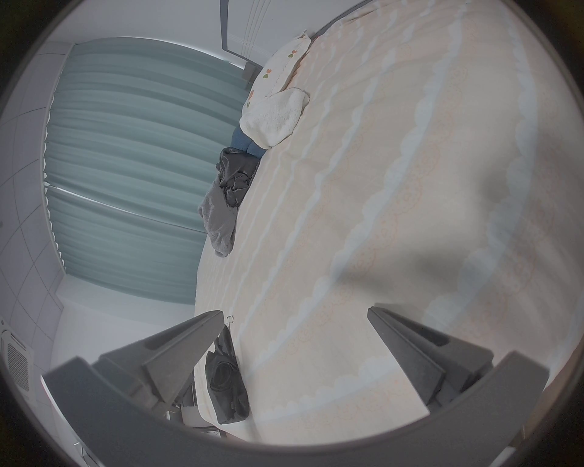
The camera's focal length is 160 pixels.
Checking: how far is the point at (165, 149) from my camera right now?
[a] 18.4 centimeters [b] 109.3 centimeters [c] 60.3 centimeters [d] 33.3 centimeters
[b]
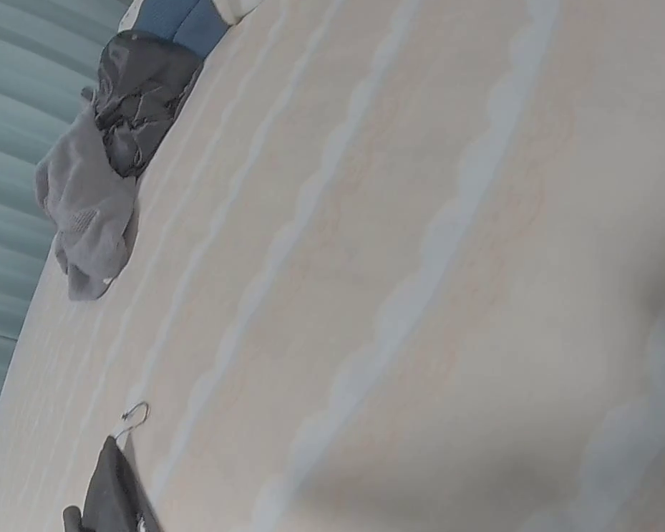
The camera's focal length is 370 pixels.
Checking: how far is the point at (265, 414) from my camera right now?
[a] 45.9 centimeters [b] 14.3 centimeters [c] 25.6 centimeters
[b]
